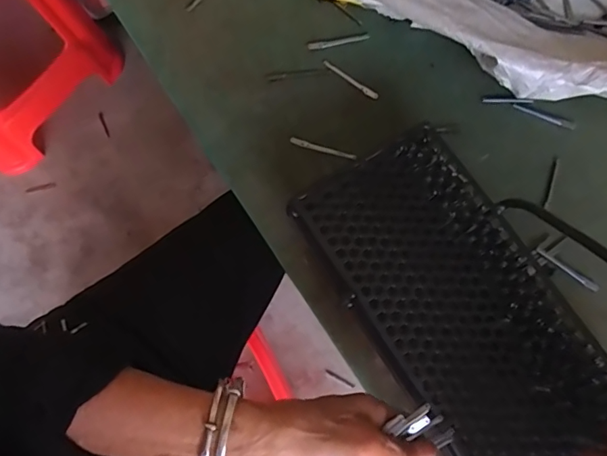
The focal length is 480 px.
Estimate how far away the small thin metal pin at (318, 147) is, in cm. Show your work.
Opposite edges: (289, 139), (356, 159)
Real size ≈ 7.0 cm
Size in pixels = √((356 - 289)² + (159 - 139)²) = 70 px
Distance from the camera = focal length · real size / size in pixels = 480 · 7.0 / 70 = 48.0 cm
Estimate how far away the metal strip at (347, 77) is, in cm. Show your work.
Opposite edges: (323, 62), (377, 98)
Real size ≈ 6.8 cm
Size in pixels = √((377 - 323)² + (98 - 62)²) = 65 px
Distance from the camera = focal length · real size / size in pixels = 480 · 6.8 / 65 = 50.2 cm
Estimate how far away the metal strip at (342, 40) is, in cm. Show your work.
Opposite edges: (307, 47), (369, 37)
Real size ≈ 6.7 cm
Size in pixels = √((369 - 307)² + (47 - 37)²) = 63 px
Distance from the camera = focal length · real size / size in pixels = 480 · 6.7 / 63 = 51.0 cm
